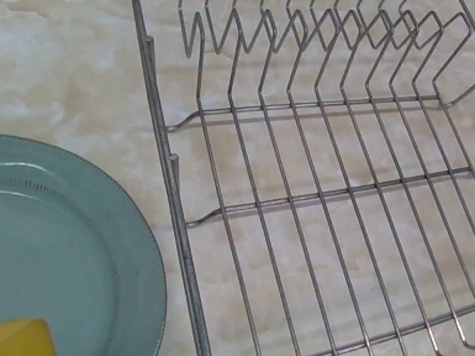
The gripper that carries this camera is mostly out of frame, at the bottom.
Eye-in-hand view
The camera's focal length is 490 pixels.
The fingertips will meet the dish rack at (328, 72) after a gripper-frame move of 3.2 cm to the right, 4.8 cm down and 38.9 cm forward.
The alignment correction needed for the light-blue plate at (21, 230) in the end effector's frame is 17.6 cm to the left and 9.9 cm down.
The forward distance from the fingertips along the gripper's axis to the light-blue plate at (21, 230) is 19.1 cm.
